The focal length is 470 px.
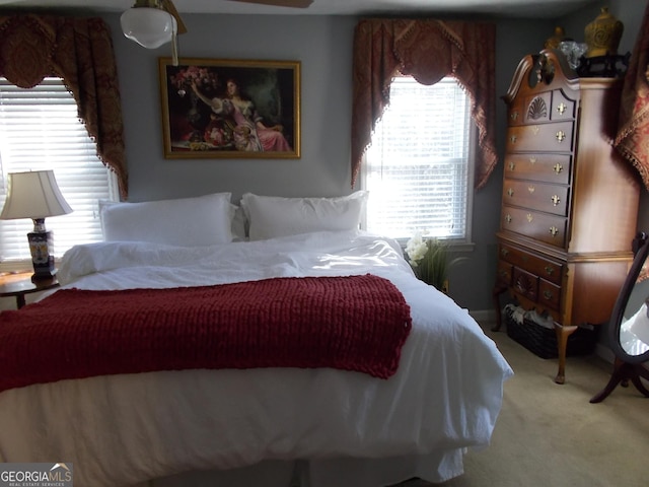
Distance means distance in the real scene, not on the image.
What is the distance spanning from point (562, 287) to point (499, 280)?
77cm

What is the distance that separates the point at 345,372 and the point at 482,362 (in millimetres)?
523

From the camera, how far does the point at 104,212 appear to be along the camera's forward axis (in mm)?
3137

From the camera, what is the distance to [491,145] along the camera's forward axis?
349cm

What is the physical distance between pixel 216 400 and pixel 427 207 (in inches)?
97.1

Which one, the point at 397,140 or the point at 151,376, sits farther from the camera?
the point at 397,140

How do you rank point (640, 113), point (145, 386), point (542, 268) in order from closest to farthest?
point (145, 386) < point (640, 113) < point (542, 268)

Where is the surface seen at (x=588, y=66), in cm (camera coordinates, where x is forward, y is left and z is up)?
(266, -148, 99)

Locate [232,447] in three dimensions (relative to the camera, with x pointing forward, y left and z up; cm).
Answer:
(170, 33, -73)

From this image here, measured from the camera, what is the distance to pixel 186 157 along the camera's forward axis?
11.1 ft

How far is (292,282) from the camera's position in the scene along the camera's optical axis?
7.07 feet

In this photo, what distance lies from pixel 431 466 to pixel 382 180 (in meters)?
2.19

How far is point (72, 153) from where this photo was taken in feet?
10.8

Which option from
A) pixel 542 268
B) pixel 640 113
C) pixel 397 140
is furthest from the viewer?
pixel 397 140

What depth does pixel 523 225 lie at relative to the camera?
3.07 meters

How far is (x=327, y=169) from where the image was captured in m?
3.53

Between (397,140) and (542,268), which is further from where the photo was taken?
(397,140)

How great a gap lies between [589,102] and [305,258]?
1.75m

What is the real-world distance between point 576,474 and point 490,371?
68 cm

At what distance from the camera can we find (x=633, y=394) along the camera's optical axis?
2.64 metres

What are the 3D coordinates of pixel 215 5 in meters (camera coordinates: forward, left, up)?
(3.07, 0.71, 1.54)

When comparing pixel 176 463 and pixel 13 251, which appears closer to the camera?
pixel 176 463

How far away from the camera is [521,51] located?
3.53 meters
